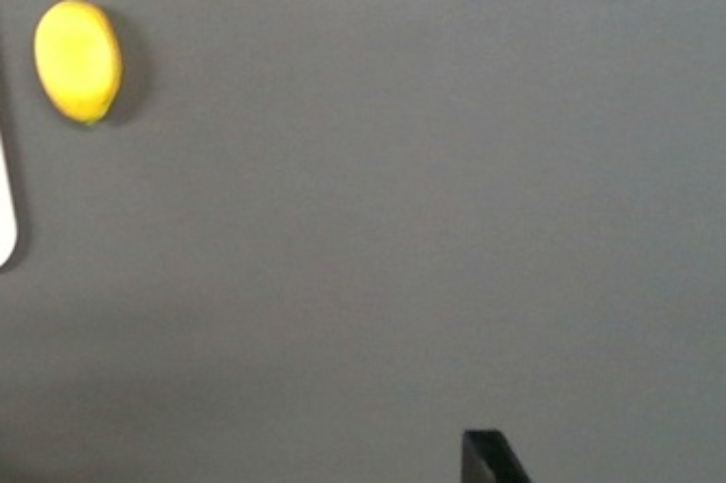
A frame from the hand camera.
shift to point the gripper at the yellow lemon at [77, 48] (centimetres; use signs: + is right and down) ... -13, -9
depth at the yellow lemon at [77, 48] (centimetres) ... 54
